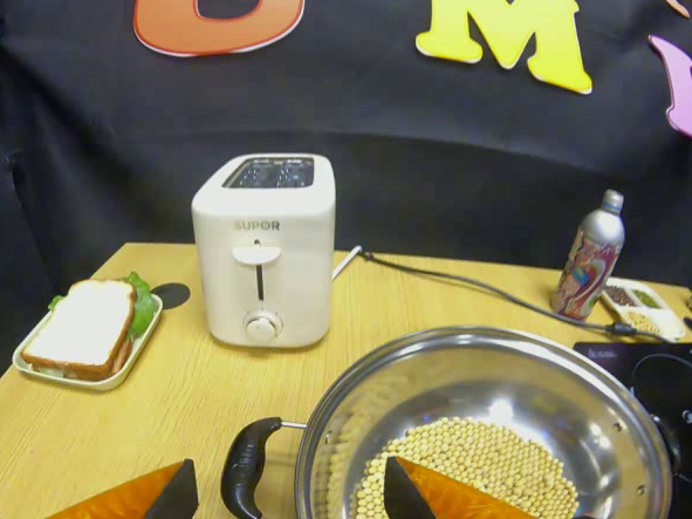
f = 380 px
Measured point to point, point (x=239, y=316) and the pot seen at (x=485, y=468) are 24.1 centimeters apart.
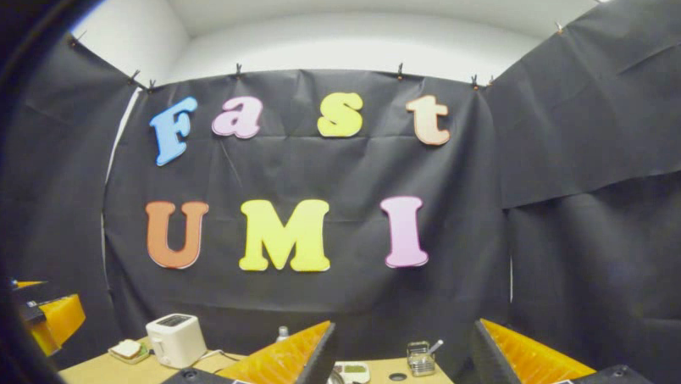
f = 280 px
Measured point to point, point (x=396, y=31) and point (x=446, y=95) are 104.0 centimeters apart.
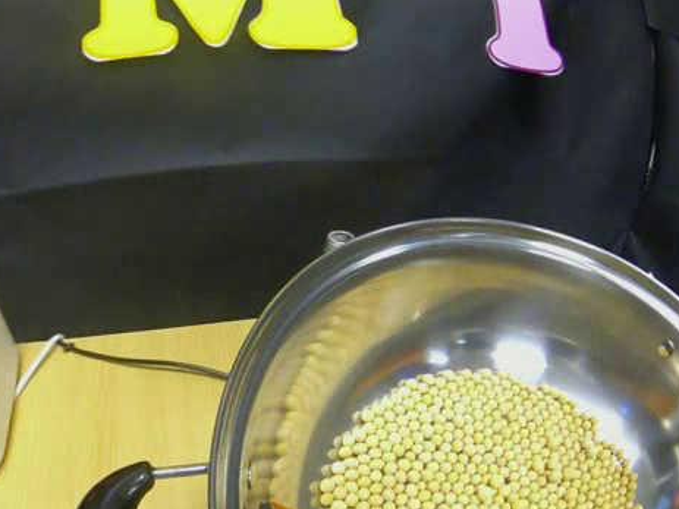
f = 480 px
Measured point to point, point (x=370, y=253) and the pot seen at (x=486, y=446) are 11.9 centimeters apart.
